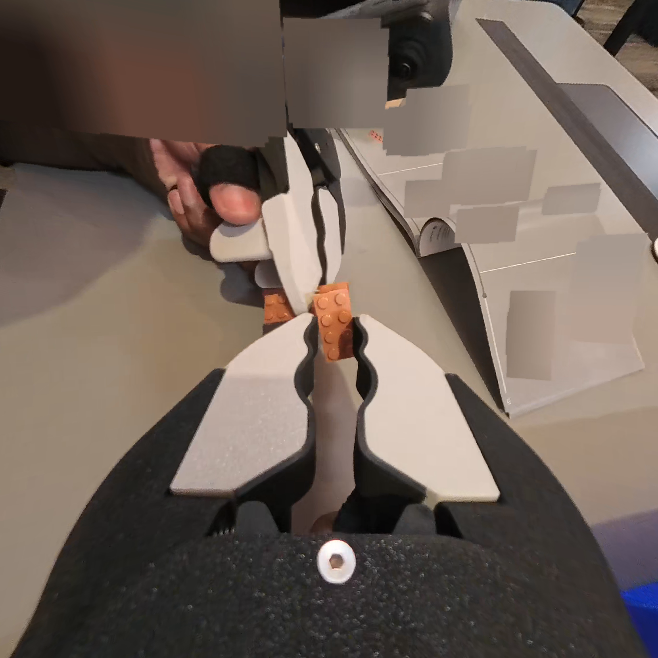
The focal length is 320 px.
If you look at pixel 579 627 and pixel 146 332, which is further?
pixel 146 332

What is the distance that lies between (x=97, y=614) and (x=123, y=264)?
0.246 m

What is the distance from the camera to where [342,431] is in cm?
19.7

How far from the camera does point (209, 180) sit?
16.3 cm

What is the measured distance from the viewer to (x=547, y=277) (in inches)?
8.72

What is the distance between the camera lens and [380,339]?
110 millimetres

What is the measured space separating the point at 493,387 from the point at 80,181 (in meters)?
0.365

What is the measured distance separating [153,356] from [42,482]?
8.4 centimetres

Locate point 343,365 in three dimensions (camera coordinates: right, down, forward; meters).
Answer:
(0.011, 0.025, 0.218)

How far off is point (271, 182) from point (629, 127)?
0.512 meters

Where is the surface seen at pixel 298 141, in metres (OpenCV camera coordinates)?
(-0.017, -0.105, 0.184)

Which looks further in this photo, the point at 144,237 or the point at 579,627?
the point at 144,237

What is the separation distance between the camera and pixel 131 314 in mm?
222

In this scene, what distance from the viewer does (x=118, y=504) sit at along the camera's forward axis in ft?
0.199

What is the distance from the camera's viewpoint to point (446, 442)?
0.073 m

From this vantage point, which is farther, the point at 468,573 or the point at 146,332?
the point at 146,332

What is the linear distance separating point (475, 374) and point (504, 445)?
0.163m

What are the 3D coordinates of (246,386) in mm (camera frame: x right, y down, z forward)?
(-23, 16, 89)

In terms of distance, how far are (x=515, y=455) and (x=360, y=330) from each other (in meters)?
0.062

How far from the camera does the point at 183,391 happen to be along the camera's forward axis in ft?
0.658

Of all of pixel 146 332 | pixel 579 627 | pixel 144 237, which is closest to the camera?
pixel 579 627

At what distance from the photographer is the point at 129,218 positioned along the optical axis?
0.262 m

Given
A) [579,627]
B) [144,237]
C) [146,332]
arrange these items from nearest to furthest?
[579,627] → [146,332] → [144,237]
